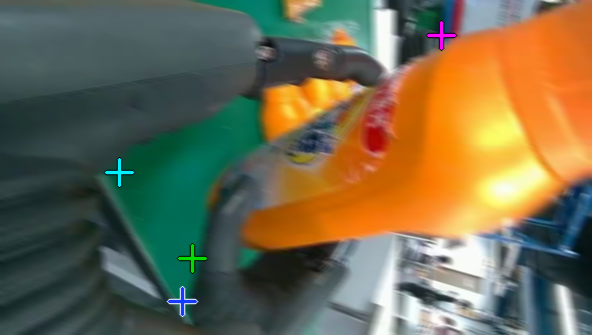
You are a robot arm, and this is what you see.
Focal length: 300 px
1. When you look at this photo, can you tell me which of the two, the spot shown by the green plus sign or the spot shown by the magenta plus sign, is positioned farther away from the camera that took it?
the spot shown by the magenta plus sign
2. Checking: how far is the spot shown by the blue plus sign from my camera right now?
37.2 centimetres
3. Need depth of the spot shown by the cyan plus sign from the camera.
27.5 centimetres
